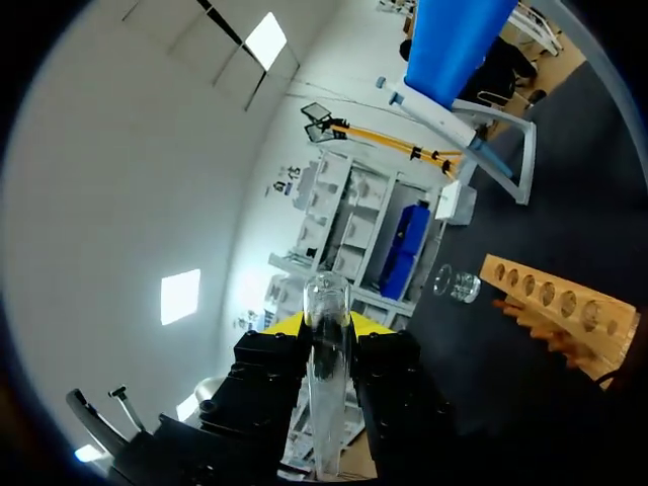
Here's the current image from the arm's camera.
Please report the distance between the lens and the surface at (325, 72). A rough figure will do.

92 in

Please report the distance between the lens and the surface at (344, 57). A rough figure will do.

89 in

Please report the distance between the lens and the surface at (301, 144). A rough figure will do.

97 in

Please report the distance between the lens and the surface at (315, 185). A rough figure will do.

77 in

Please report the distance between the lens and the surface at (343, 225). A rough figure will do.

91 in

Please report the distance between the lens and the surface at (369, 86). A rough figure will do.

89 in

